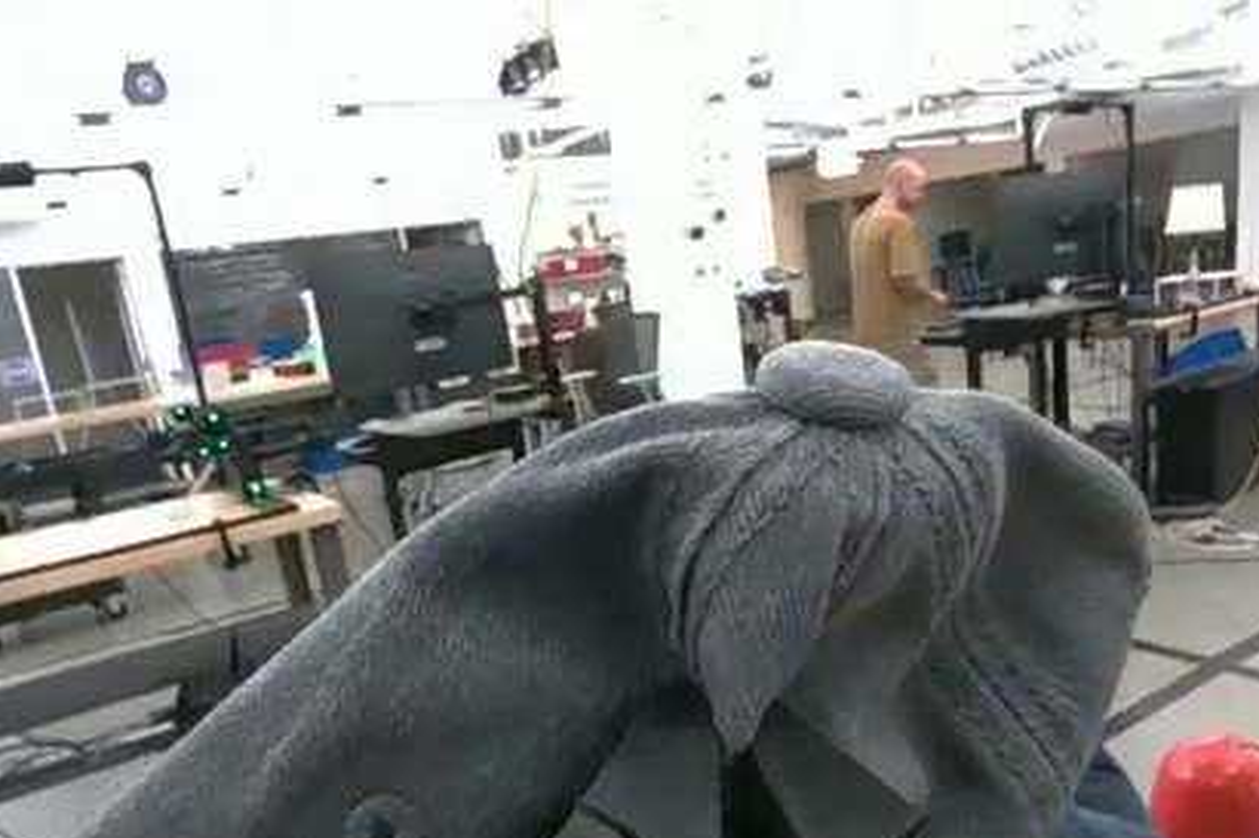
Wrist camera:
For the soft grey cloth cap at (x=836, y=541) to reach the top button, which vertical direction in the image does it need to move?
up

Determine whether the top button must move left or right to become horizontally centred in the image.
left

